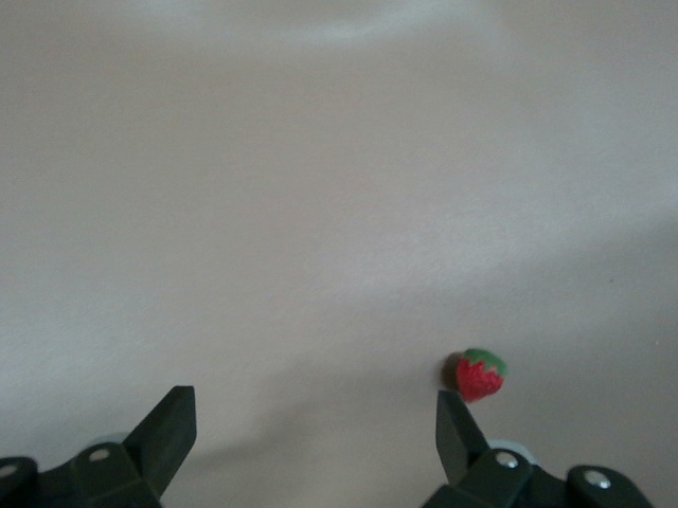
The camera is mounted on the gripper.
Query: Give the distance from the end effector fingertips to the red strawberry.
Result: 13.3 centimeters
